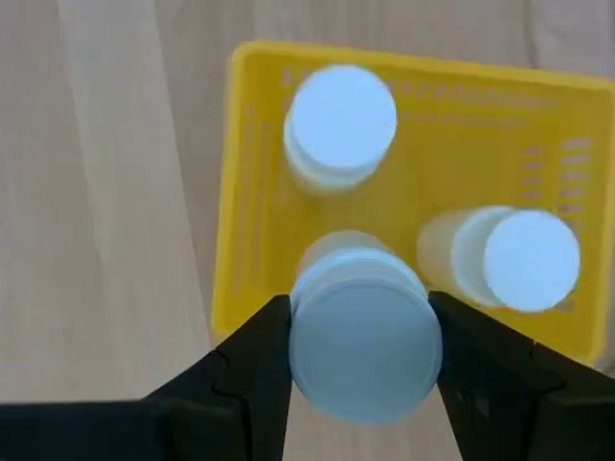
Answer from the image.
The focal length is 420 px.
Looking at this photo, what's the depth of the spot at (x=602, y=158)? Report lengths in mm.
Roughly 158 millimeters.
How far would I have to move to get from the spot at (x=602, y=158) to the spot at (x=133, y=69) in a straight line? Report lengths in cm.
Roughly 21.2 centimeters.
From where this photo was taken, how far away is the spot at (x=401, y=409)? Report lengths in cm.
Roughly 9.2 centimeters.
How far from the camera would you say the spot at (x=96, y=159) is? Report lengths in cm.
Roughly 20.6 centimeters.
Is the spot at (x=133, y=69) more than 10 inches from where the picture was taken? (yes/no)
No.
